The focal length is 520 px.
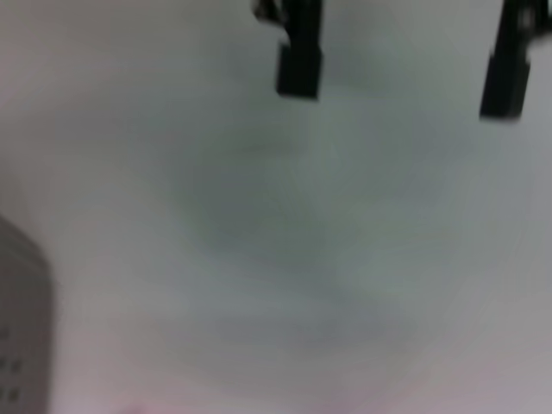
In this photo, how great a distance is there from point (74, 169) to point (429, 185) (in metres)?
0.166

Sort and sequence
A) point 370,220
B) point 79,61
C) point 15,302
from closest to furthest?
point 15,302
point 370,220
point 79,61

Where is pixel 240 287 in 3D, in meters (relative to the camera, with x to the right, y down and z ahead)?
(-0.013, 0.034, 0.230)

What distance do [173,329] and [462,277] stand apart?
125mm

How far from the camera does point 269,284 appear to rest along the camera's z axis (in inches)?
9.01

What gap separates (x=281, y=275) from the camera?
23.0 cm

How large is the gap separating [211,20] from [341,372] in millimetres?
183

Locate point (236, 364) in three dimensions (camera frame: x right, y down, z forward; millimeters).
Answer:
(-14, 64, 220)

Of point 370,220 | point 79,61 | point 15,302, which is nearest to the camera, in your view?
point 15,302

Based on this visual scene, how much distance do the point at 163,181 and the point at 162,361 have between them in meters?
0.082

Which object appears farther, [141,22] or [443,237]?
[141,22]

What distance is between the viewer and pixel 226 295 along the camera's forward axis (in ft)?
0.751

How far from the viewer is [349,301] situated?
0.224 m

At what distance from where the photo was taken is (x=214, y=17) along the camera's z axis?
27.2 cm

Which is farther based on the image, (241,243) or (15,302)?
(241,243)

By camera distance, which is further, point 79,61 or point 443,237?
point 79,61

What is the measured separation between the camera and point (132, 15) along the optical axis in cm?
27.7

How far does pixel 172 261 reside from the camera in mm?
235

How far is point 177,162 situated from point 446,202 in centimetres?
12.5

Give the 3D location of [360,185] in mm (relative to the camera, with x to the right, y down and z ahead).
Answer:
(41, -11, 239)

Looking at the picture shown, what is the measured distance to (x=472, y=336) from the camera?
21.6cm

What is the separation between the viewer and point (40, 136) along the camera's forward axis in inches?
10.23

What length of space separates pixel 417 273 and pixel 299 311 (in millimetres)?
53
